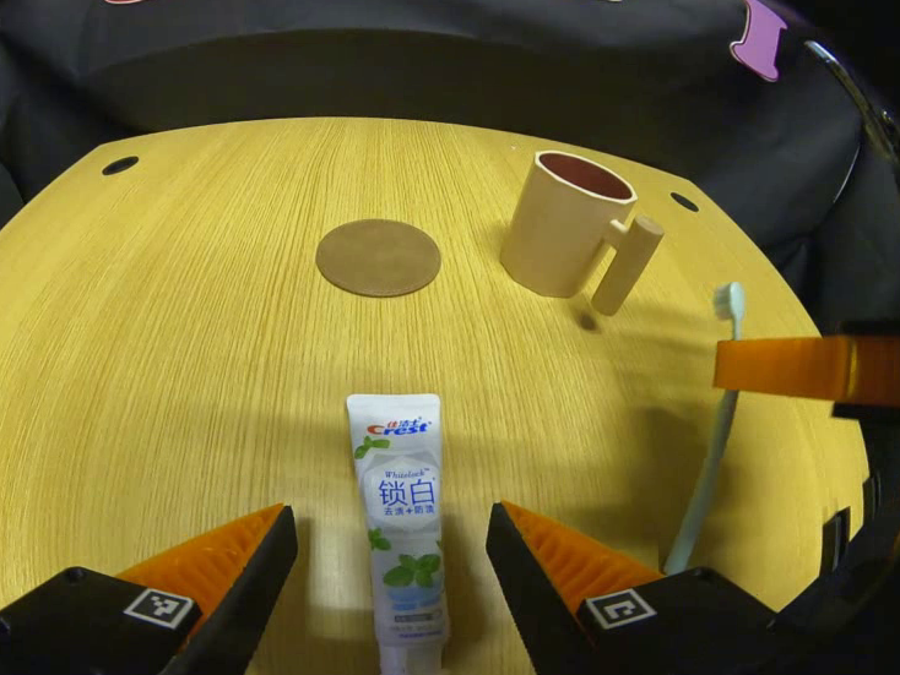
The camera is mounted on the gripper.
Q1. Quick one: the brown round coaster at <378, 257> or the pale wooden round desktop at <134, 374>, which is farther out from the camera?
A1. the brown round coaster

Q2. Is the breadth of the brown round coaster at <378, 257> smaller than 0.07 meters?
A2. no

Q3. I'm wondering how far the pale wooden round desktop at <134, 374> is from the brown round coaster at <378, 257>.
A3. about 0.171 meters

